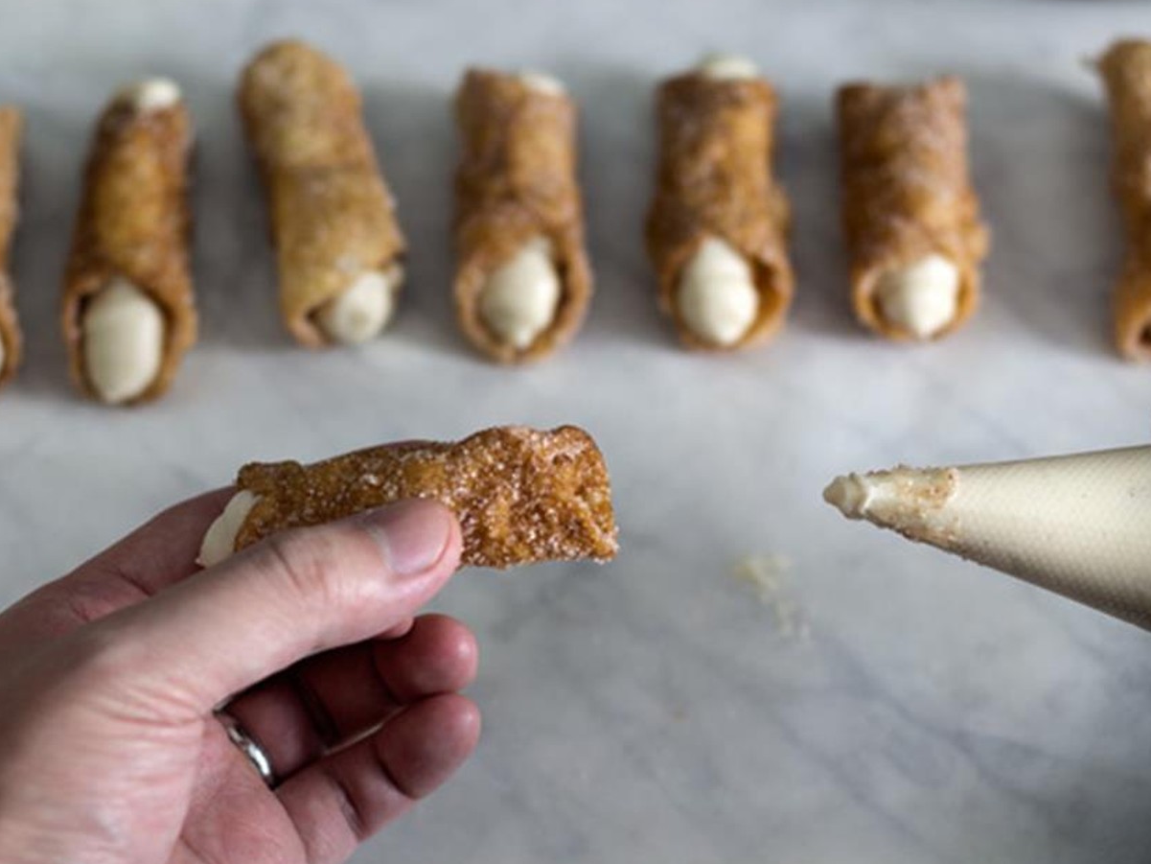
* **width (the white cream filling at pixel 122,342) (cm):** 2.3
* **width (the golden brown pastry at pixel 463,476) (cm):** 2.9
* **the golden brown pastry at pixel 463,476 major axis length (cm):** 8.8
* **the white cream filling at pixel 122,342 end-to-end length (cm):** 3.7
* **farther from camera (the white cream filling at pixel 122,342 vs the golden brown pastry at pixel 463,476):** white cream filling
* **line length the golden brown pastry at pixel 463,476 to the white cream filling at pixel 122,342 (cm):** 18.1
